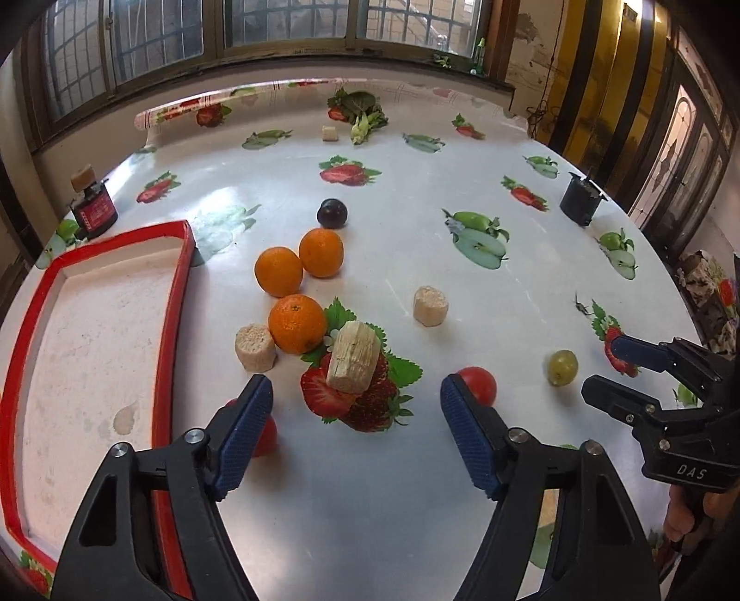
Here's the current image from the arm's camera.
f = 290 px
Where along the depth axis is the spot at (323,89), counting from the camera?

Around 16.5 inches

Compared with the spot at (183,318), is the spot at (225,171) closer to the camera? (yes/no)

No

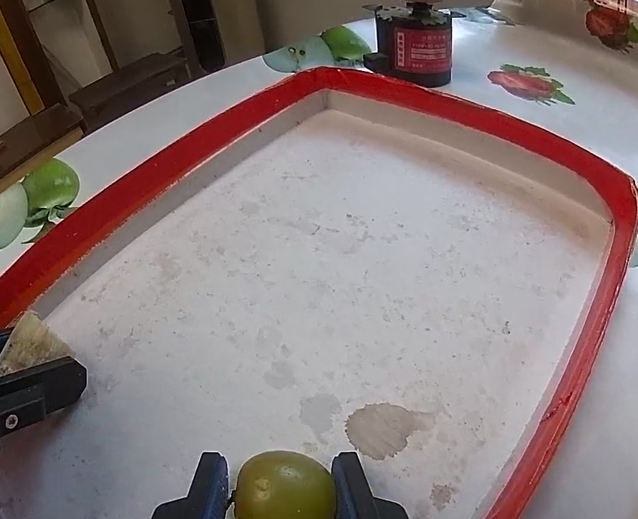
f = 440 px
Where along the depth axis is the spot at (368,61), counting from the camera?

Around 12.3 inches

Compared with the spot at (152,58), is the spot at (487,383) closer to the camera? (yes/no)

Yes

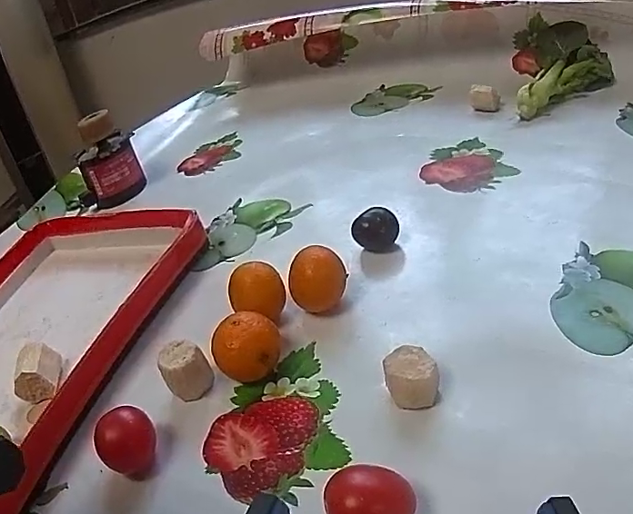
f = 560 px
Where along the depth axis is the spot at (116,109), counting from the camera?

Around 83.2 inches

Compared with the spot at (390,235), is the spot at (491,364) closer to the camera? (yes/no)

Yes

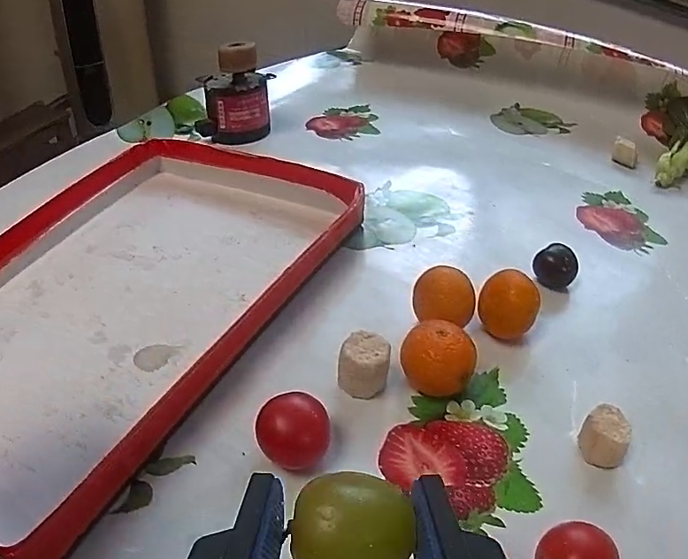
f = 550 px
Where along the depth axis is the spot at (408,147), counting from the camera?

Around 18.4 inches

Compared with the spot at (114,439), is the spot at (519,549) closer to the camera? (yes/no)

Yes

